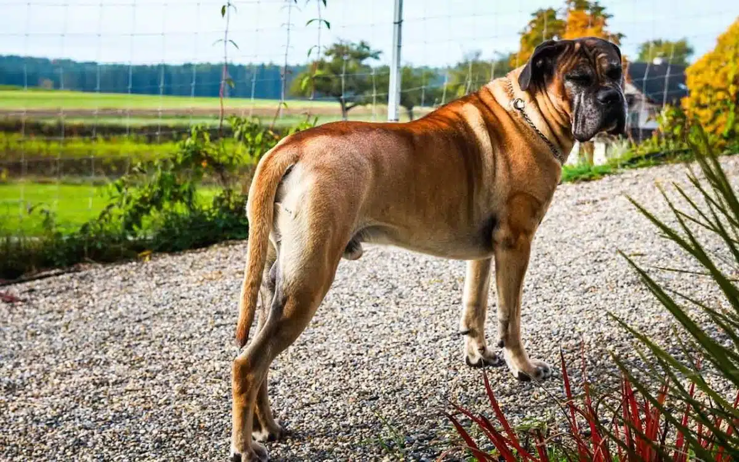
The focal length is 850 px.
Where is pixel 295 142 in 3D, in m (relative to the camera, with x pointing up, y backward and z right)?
(0.36, -3.45, -0.30)

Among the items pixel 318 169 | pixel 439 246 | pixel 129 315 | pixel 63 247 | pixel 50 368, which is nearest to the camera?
pixel 318 169

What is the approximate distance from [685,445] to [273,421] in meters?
2.01

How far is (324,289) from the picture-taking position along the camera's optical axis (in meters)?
3.33

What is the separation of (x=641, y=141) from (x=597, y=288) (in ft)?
18.2

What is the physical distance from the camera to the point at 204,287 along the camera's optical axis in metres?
6.48

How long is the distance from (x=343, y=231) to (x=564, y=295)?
2.60 meters

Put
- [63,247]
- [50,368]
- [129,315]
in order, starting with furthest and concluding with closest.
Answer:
1. [63,247]
2. [129,315]
3. [50,368]

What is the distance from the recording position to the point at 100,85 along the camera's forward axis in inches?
355

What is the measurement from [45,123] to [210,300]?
4.39 meters

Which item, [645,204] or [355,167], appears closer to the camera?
[355,167]

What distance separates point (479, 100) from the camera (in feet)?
14.0

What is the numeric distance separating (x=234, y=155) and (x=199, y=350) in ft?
11.6

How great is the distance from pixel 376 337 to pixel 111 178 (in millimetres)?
4958

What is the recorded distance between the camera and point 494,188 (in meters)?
4.04

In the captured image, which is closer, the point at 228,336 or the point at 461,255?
the point at 461,255

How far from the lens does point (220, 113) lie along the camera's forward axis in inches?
343

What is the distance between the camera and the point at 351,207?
3.35m

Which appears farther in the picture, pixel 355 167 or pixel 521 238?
pixel 521 238

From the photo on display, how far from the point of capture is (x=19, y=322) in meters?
6.04

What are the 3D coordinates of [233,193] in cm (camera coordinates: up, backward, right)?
(36, -824, -132)

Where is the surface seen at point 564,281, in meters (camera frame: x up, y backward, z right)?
(-0.35, -5.81, 1.33)

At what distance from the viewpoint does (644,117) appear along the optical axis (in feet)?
50.1
